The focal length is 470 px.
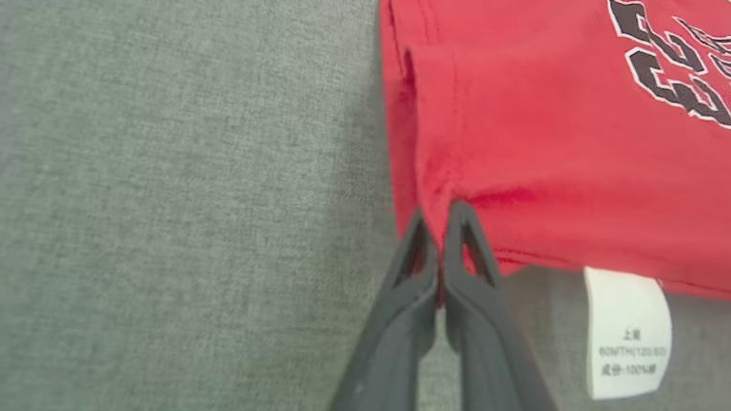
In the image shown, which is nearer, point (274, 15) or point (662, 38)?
point (274, 15)

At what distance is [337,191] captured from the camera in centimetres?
15.2

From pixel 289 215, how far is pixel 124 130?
0.171 ft

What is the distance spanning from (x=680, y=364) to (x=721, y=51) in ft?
0.796

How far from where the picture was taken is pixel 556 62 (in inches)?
7.39

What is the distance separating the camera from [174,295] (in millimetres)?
128

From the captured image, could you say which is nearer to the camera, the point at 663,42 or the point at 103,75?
the point at 103,75

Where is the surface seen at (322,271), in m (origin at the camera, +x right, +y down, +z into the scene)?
(-0.012, 0.020, 0.140)

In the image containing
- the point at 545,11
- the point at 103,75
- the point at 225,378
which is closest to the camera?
the point at 225,378

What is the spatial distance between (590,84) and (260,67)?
0.139 metres

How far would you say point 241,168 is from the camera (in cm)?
14.7

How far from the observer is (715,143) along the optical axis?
206 millimetres

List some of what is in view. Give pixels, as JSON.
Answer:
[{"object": "white care label", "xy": [627, 330]}]

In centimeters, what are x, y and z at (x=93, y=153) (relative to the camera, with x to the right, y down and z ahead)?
(-7.4, -1.4, 13.7)

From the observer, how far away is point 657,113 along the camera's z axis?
0.204m

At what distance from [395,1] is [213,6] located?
71mm

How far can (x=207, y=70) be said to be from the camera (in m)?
0.159

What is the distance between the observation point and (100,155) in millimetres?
137
